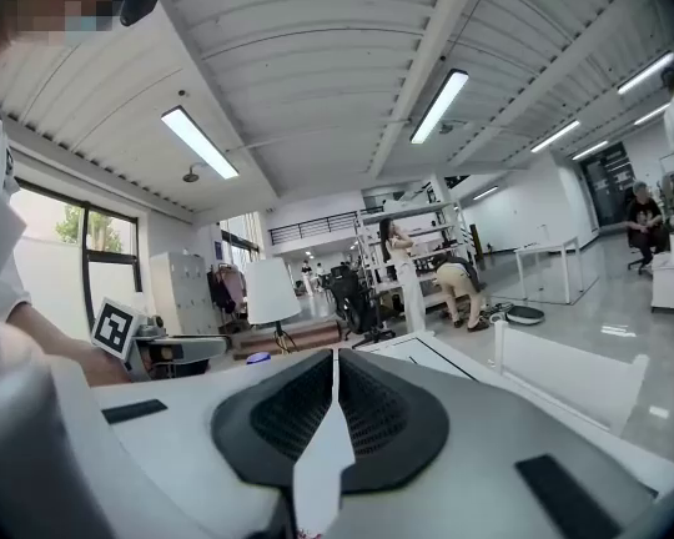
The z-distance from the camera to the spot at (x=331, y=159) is 2.82 metres.
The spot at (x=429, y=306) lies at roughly 3.02 metres from the camera.
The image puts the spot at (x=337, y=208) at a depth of 4.49 metres.
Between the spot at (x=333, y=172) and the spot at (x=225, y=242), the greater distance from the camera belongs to the spot at (x=225, y=242).
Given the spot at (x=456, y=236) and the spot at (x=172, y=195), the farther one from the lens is the spot at (x=456, y=236).
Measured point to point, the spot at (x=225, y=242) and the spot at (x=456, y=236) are 5.44 metres apart.
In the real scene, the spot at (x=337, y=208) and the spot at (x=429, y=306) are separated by 3.03 metres, point to point.
